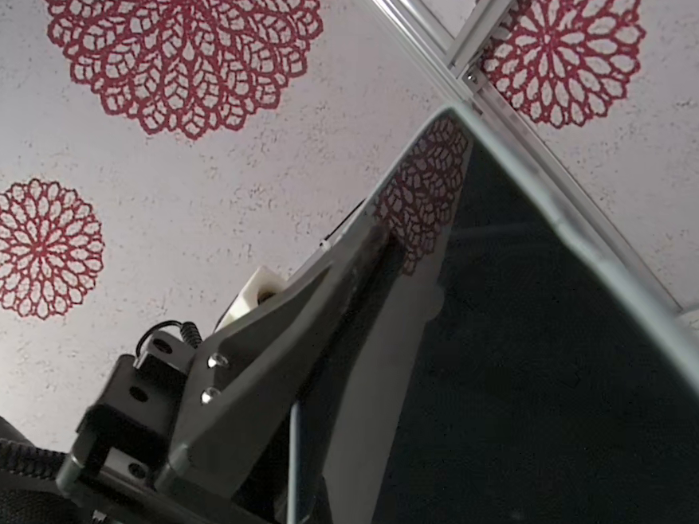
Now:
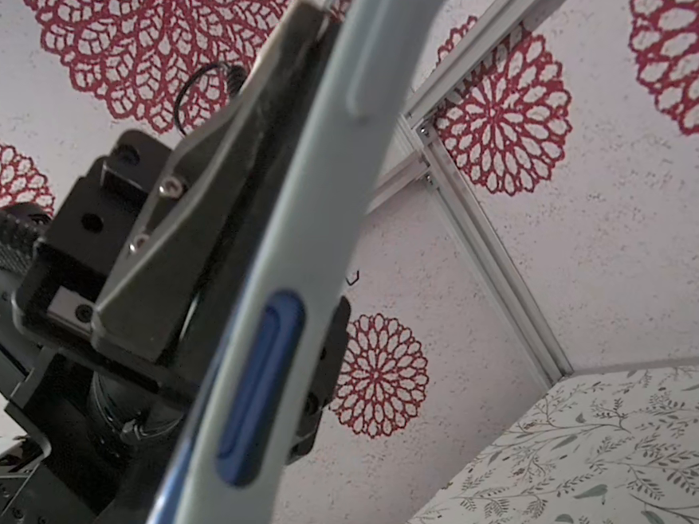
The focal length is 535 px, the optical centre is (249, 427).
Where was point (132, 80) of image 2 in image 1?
[161, 93]
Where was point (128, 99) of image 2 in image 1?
[159, 113]
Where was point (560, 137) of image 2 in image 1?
[632, 46]
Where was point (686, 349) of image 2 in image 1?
out of view
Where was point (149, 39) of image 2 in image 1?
[173, 49]
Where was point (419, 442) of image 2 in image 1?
hidden
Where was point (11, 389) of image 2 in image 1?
moved
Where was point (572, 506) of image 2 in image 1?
out of view
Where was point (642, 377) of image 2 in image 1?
out of view
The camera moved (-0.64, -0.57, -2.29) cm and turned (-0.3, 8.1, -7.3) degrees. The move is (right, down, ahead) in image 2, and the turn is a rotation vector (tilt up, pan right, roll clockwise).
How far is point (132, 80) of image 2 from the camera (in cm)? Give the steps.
In image 1: (161, 93)
Lens distortion: small, but non-square pixels can throw off triangulation
Depth by eye ≈ 70.6 cm
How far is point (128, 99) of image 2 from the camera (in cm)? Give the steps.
In image 1: (159, 113)
Lens distortion: small, but non-square pixels can throw off triangulation
Depth by eye ≈ 70.5 cm
